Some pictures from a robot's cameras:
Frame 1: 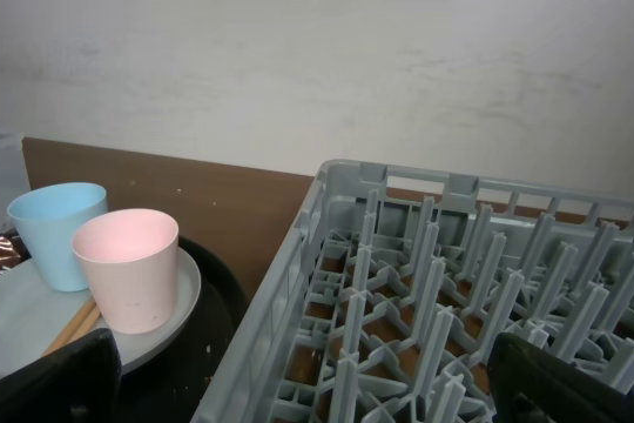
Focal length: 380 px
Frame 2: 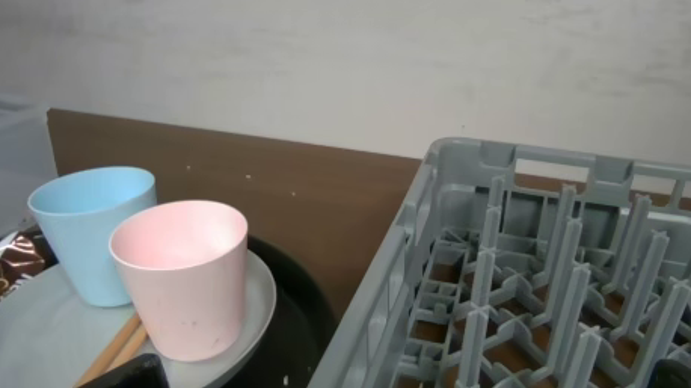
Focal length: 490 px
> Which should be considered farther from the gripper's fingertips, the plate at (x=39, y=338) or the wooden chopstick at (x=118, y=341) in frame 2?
the plate
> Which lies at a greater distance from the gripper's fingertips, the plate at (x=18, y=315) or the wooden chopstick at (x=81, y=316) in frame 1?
the plate
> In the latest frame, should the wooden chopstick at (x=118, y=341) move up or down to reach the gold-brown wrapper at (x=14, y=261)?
up
